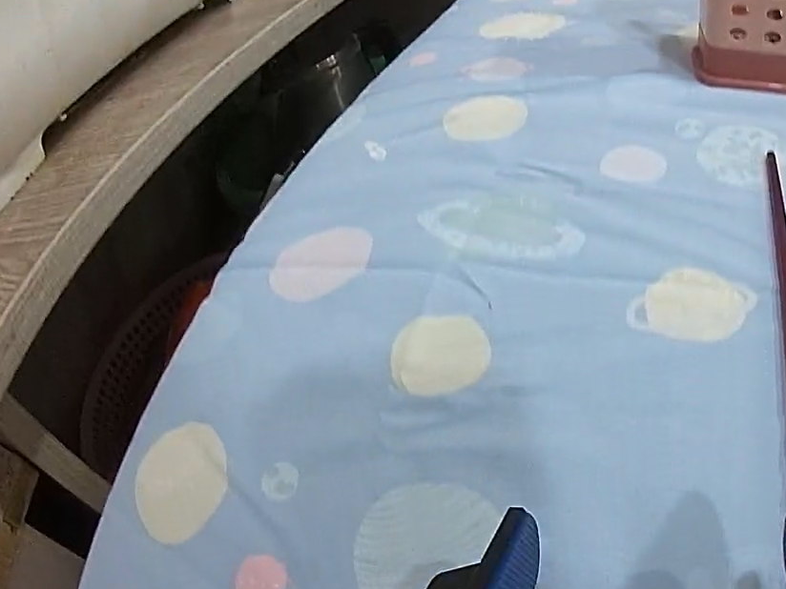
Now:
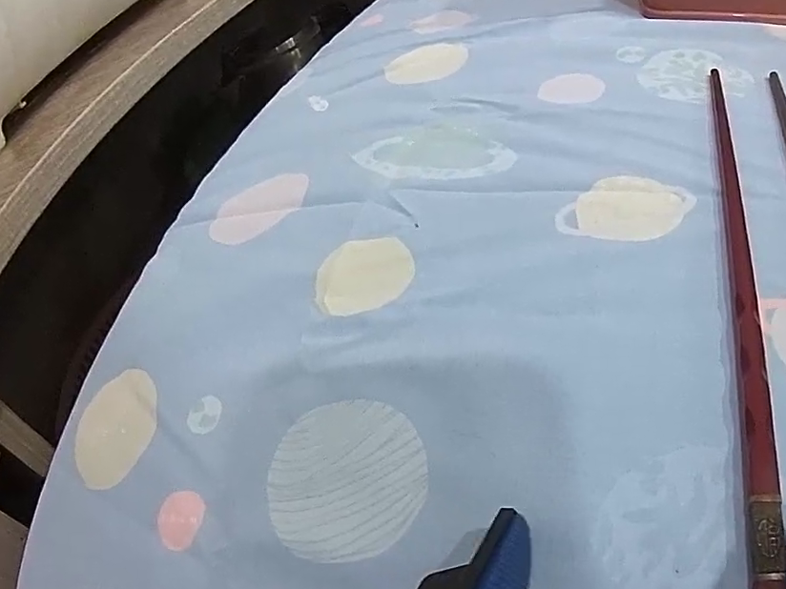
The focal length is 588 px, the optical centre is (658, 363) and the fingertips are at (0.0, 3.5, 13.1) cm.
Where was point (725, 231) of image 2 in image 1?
[784, 334]
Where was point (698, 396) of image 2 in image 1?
[760, 502]
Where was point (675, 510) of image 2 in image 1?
out of view
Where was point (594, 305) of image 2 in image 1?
[666, 406]
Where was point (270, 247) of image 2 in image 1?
[337, 310]
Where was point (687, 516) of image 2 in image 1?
out of view
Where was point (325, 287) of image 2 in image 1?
[401, 364]
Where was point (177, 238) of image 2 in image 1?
[234, 284]
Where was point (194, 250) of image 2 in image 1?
[255, 301]
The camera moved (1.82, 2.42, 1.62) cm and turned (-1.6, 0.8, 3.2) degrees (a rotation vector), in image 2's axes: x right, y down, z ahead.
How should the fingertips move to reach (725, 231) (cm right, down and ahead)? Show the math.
Match in image 1: (784, 334)
Lens distortion: small
With the camera's turn undone = (784, 334) rotated by (1.6, -0.8, -3.2) degrees = (773, 311)
Parallax in y = 311 − 231 = 80 px
Pixels from centre = 311 − 363 = -52 px
Depth = (focal length × move down − pixels from centre × move ahead) ÷ parallax = (588 × 2.42 − (-52) × 1.62) ÷ 80 = (1422.96 − (-84.24)) ÷ 80 = 1507.2 ÷ 80 = 18.8 cm
Right of the camera = (x − centre x) × depth ÷ focal length = (725 − 658) × 18.8 ÷ 588 = 2.1 cm
Down from the camera = (y − centre y) × depth ÷ focal length = (231 − 363) × 18.8 ÷ 588 = -4.2 cm
Offset = (right, down, depth) − fingertips = (2.1, -4.2, 18.8) − (0.0, 3.5, 13.1) = (2.1, -7.7, 5.7) cm
Between the fingers? no
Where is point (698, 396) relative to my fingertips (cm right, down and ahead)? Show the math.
Match in image 1: (760, 502)
Lens distortion: small
With the camera's turn undone = (760, 502) rotated by (1.6, -0.8, -3.2) degrees = (758, 479)
Parallax in y = 479 − 396 = 83 px
Pixels from centre = 479 − 363 = 116 px
Depth = (focal length × move down − pixels from centre × move ahead) ÷ parallax = (588 × 2.42 − 116 × 1.62) ÷ 83 = (1422.96 − 187.92) ÷ 83 = 1235.04 ÷ 83 = 14.9 cm
Right of the camera = (x − centre x) × depth ÷ focal length = (698 − 658) × 14.9 ÷ 588 = 1.0 cm
Down from the camera = (y − centre y) × depth ÷ focal length = (396 − 363) × 14.9 ÷ 588 = 0.8 cm
Offset = (right, down, depth) − fingertips = (1.0, 0.8, 14.9) − (0.0, 3.5, 13.1) = (1.0, -2.7, 1.8) cm
Between the fingers? no
